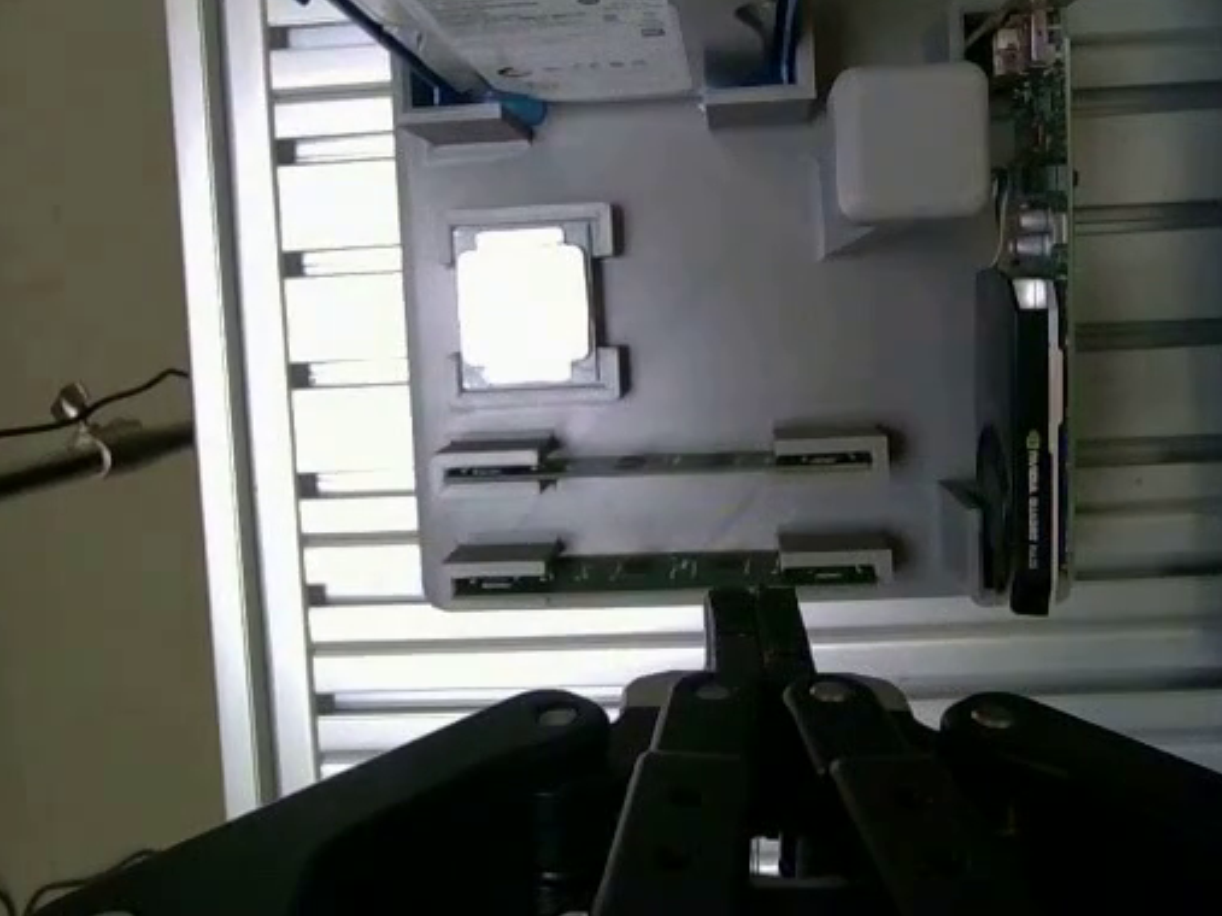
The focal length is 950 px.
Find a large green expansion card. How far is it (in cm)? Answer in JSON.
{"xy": [1030, 365], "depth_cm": 24.1}
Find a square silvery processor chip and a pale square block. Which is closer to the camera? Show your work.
Square silvery processor chip: pixel (529, 304), depth ~ 30.7 cm
Pale square block: pixel (909, 138), depth ~ 17.7 cm
Comparison: 17.7 < 30.7
Closer: pale square block
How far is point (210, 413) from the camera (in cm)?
33.7
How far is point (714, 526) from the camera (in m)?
0.319
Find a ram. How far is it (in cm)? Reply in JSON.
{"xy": [659, 570], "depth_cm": 31.3}
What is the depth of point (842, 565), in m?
0.300
